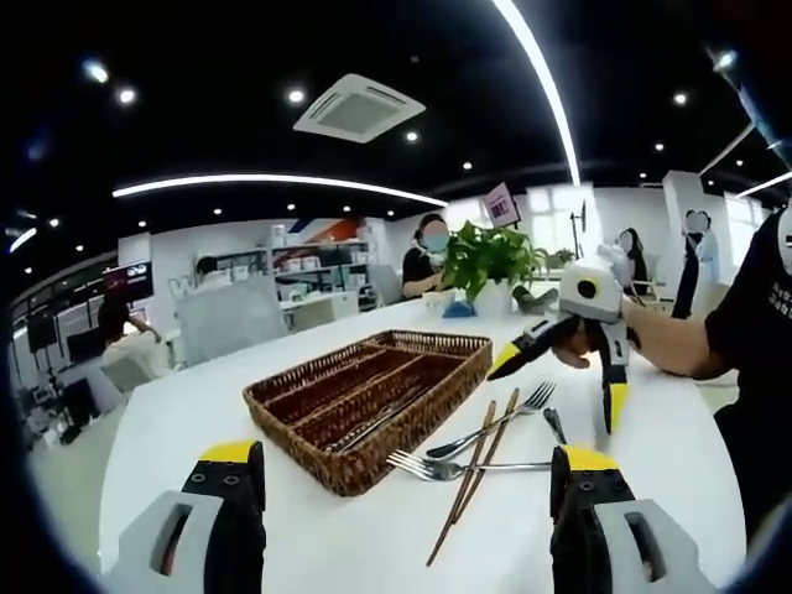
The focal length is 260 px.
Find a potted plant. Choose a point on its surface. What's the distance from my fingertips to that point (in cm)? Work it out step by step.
Where the fingertips would meet: at (405, 422), depth ≈ 12.4 cm
Potted plant: at (488, 260), depth ≈ 74.0 cm
Forward = object depth - fingertip depth = 74.0 - 12.4 = 61.6 cm
Right of the fingertips ≈ 23.3 cm
Down from the fingertips ≈ -23.1 cm
Straight-line distance = sqrt(forward^2 + right^2 + down^2) = sqrt(61.6^2 + 23.3^2 + (-23.1)^2) = 69.8 cm
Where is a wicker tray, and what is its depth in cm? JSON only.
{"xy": [342, 407], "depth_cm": 28.4}
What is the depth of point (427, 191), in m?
4.67
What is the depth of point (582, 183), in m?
3.71
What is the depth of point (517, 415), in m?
0.28
